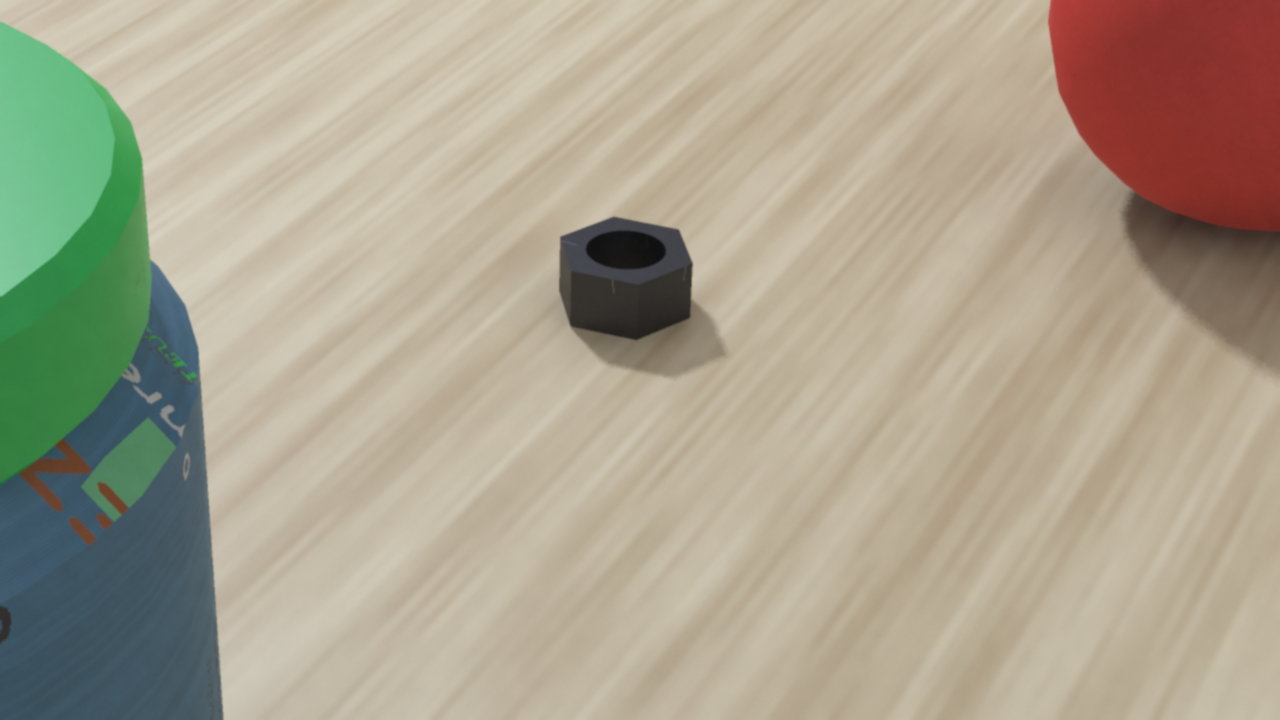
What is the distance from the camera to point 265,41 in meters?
0.487

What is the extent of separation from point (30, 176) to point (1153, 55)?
0.244 meters

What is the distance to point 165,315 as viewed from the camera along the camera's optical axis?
0.701ft

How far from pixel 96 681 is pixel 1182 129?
9.93 inches

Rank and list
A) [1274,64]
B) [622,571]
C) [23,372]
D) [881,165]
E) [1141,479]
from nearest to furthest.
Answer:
[23,372] < [622,571] < [1141,479] < [1274,64] < [881,165]

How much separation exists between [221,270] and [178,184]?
1.24 inches

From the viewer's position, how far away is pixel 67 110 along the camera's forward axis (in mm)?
206

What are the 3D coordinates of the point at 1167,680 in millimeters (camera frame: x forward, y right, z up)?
(329, 68, -41)

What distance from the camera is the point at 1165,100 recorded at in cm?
40.3

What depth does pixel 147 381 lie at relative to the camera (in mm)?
203

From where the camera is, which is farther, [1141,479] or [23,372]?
[1141,479]

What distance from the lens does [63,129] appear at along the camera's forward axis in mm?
203

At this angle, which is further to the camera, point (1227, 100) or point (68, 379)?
point (1227, 100)

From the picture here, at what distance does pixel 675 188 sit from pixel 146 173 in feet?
0.299

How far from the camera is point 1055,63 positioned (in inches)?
16.85

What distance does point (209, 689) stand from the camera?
22.0 cm

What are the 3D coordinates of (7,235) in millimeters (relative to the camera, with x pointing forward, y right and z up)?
(188, -47, 9)

